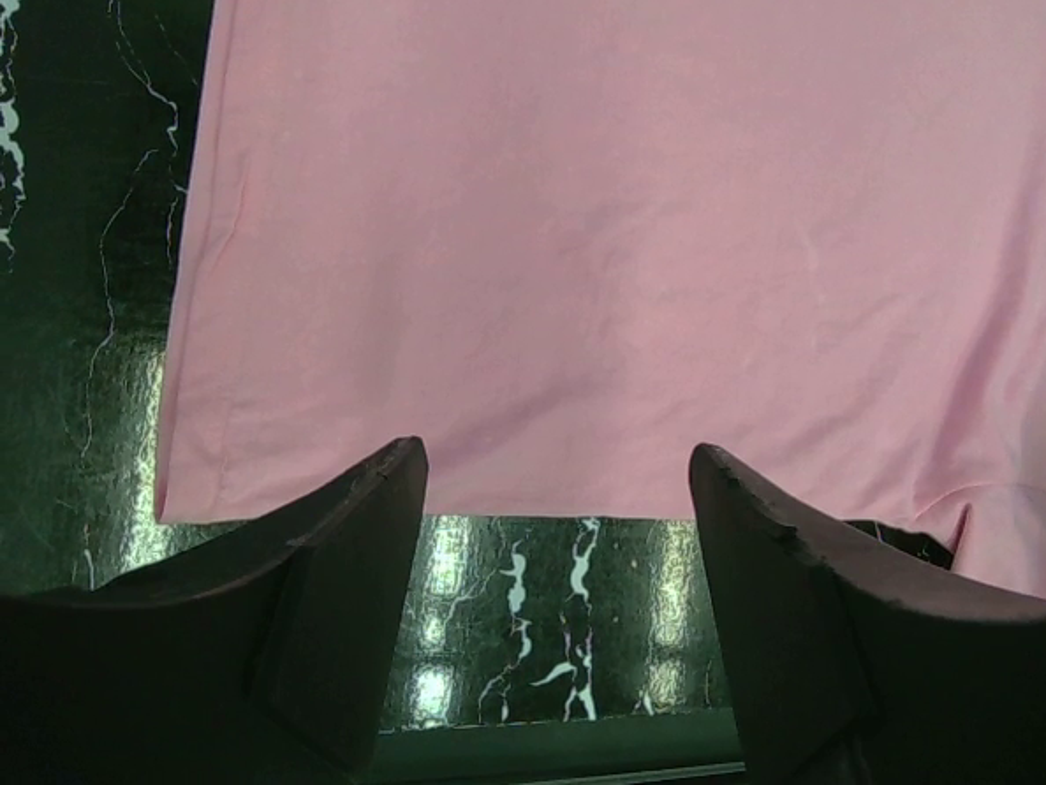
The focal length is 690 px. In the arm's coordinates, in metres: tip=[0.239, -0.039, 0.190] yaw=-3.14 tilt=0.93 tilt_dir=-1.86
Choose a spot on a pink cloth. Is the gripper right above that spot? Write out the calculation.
Pink cloth: pixel (573, 212)
Going straight down, the gripper lands at: (419, 413)
Offset right in the picture ≈ 0.074 m
Offset up in the picture ≈ 0.101 m
Picture right, in the arm's axes = (cos(yaw), sin(yaw)) = (cos(-3.14), sin(-3.14)) = (-1.000, -0.002)
Picture up, in the arm's axes = (-sin(yaw), cos(yaw)) = (0.002, -1.000)
Move = offset right · picture right + offset up · picture up = 0.074 · (-1.000, -0.002) + 0.101 · (0.002, -1.000) = (-0.074, -0.101) m
Target = tip + move = (0.239, -0.039) + (-0.074, -0.101) = (0.165, -0.140) m
Distance to move = √((-0.074)² + (-0.101)²) = 0.125 m
Lined up (within 0.02 m)? 0.125 ≥ 0.02, so no
